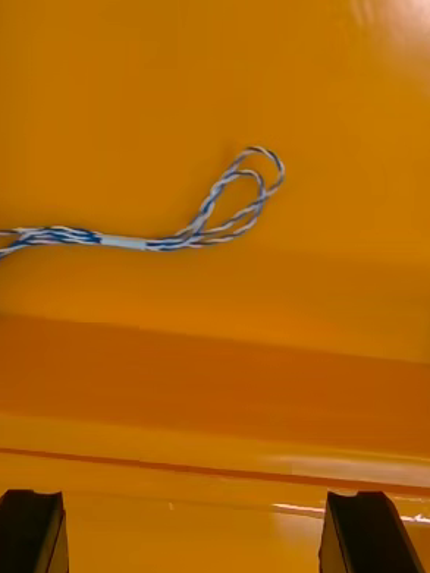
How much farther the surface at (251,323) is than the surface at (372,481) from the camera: 0.04 metres.
